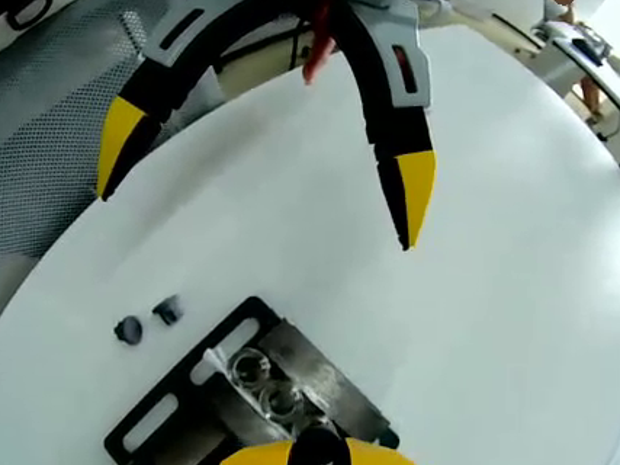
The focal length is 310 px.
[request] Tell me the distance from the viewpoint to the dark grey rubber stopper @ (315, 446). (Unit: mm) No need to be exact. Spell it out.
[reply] one hundred three millimetres
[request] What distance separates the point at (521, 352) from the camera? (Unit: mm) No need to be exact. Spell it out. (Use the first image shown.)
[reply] one hundred ninety-seven millimetres
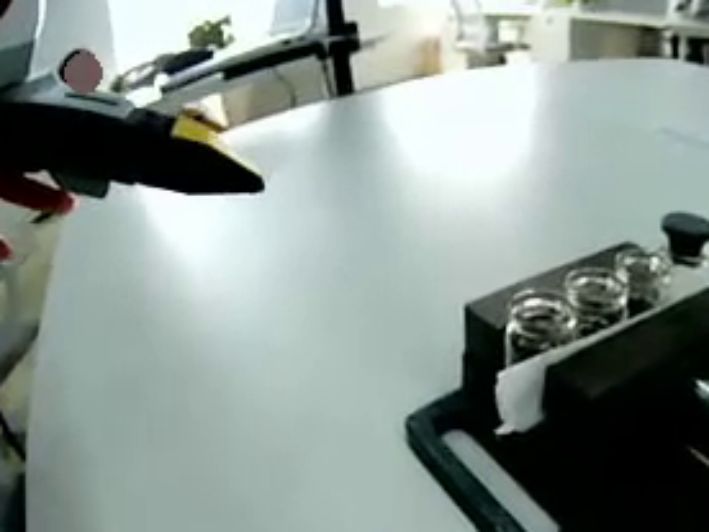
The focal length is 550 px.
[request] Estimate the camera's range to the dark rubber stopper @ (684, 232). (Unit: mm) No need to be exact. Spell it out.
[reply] one hundred fifty-six millimetres
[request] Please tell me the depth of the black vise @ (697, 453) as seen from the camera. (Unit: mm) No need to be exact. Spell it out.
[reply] one hundred twenty-eight millimetres
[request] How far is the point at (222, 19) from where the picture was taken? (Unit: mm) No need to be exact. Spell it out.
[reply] three thousand two hundred eighty-two millimetres
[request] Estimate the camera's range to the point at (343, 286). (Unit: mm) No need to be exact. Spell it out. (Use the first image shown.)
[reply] two hundred five millimetres
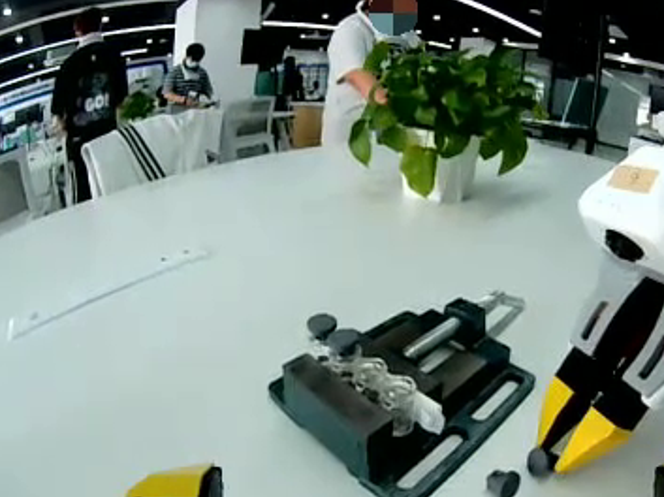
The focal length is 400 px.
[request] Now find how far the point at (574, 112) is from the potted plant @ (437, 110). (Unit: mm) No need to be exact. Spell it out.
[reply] one thousand three hundred fifty-three millimetres
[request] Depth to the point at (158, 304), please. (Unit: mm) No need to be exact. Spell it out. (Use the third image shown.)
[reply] four hundred eight millimetres
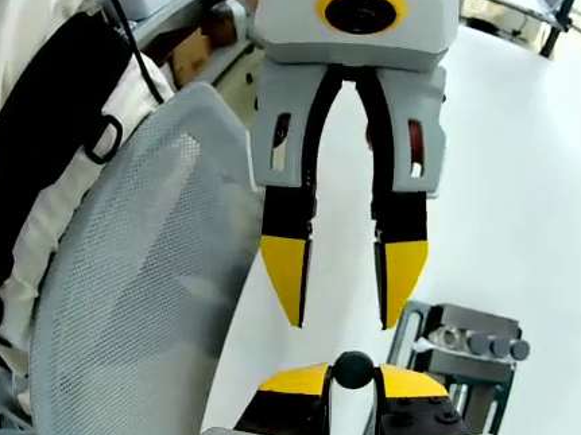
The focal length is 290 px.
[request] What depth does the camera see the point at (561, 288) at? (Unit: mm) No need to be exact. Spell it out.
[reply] two hundred seventeen millimetres
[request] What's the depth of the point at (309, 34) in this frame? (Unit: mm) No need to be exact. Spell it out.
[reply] ninety millimetres
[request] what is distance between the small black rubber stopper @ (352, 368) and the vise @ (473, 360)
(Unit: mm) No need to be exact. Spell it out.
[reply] one hundred fifty-one millimetres
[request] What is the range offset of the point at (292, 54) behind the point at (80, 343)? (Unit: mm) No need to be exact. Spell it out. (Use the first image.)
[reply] one thousand three hundred eighty-eight millimetres
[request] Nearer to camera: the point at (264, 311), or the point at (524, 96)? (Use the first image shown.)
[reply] the point at (264, 311)
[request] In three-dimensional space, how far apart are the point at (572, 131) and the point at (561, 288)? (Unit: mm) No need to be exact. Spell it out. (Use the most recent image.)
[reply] three hundred twenty-nine millimetres
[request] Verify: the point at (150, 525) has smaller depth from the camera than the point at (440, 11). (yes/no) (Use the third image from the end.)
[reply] yes
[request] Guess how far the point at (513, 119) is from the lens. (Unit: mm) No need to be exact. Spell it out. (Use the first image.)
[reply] three hundred thirty-seven millimetres
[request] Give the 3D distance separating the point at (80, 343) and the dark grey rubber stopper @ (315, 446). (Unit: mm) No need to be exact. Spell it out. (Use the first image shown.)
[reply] one hundred eighty-two millimetres
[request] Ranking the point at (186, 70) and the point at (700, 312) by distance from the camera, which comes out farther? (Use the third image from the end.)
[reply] the point at (186, 70)
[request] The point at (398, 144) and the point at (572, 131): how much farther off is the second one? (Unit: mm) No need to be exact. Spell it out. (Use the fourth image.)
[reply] one hundred ninety-six millimetres
